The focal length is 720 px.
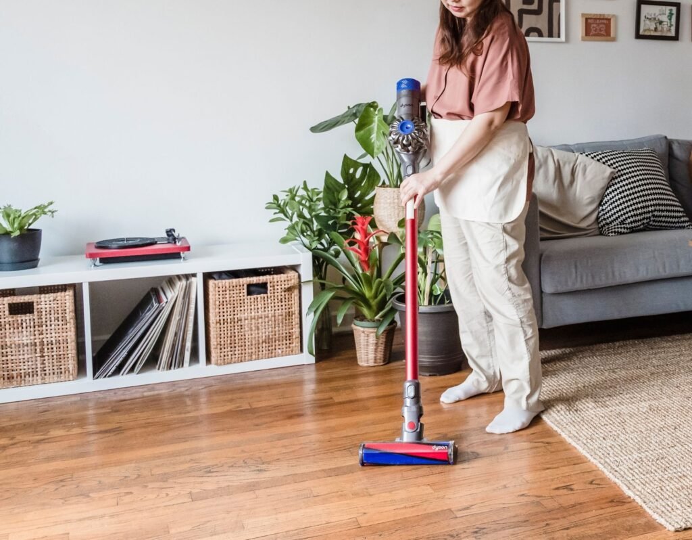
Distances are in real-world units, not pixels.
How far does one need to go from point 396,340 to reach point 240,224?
805 mm

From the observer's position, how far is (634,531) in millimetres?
1538

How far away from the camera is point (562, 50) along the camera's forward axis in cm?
336

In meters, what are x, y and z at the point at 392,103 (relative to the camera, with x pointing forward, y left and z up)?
(3.12, -0.20, 0.72)

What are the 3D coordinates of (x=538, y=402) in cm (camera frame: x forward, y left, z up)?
(212, -56, -39)

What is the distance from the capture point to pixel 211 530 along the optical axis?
1575 millimetres

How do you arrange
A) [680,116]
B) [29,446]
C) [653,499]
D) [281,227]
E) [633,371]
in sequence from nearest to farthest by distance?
[653,499] → [29,446] → [633,371] → [281,227] → [680,116]

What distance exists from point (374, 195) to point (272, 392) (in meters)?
0.97

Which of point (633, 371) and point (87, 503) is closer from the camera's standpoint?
point (87, 503)

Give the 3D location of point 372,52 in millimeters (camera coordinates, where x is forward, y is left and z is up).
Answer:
(3053, -112, 915)

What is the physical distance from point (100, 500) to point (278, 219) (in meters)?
1.38

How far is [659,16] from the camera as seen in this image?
3494 millimetres

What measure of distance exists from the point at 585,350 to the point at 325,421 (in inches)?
46.5

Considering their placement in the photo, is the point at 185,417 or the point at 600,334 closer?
the point at 185,417

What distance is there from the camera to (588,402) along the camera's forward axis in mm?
2240

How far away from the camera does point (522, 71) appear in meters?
1.91

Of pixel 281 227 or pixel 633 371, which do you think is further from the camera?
pixel 281 227

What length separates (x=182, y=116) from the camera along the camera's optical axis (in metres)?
2.82

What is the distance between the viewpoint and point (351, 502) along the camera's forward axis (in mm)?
1685

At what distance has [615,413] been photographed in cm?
216

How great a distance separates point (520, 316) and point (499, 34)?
764 mm

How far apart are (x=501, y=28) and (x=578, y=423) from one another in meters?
1.12

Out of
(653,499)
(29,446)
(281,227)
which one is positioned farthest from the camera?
(281,227)
